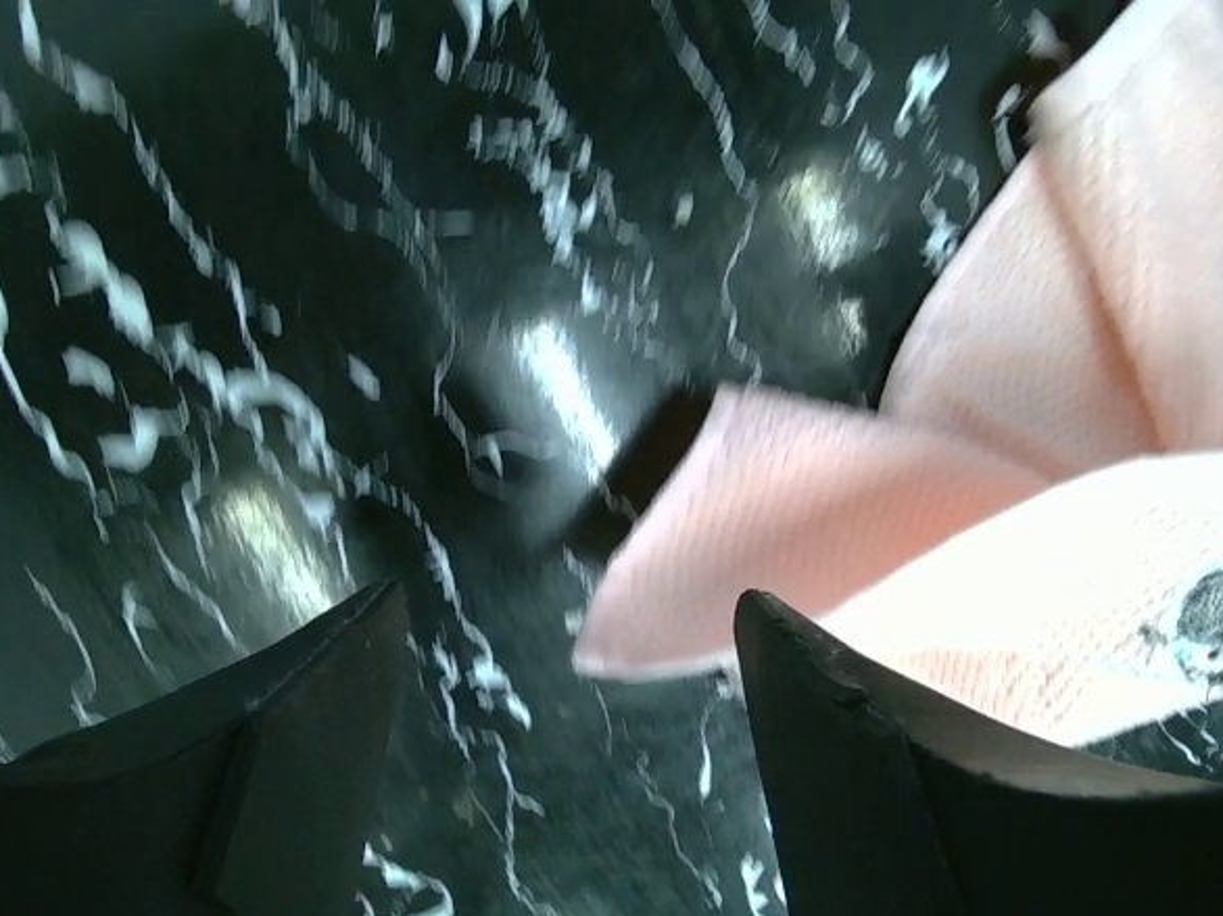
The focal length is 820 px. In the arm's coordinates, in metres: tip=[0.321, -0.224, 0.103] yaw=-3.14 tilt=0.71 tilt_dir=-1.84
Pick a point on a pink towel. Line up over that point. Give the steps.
Pink towel: at (1002, 533)
Spot straight below the gripper: (500, 515)
Gap right in the picture ≈ 0.120 m
Gap up in the picture ≈ 0.004 m
Picture right, in the arm's axes = (cos(yaw), sin(yaw)) = (cos(-3.14), sin(-3.14)) = (-1.000, -0.002)
Picture up, in the arm's axes = (-sin(yaw), cos(yaw)) = (0.002, -1.000)
Move = gap right × picture right + gap up × picture up = 0.120 × (-1.000, -0.002) + 0.004 × (0.002, -1.000) = (-0.120, -0.004) m
Target = tip + move = (0.321, -0.224) + (-0.120, -0.004) = (0.201, -0.228) m
Distance to move = √((-0.120)² + (-0.004)²) = 0.120 m
Lined up before moving (within 0.02 m)? 0.120 ≥ 0.02, so no
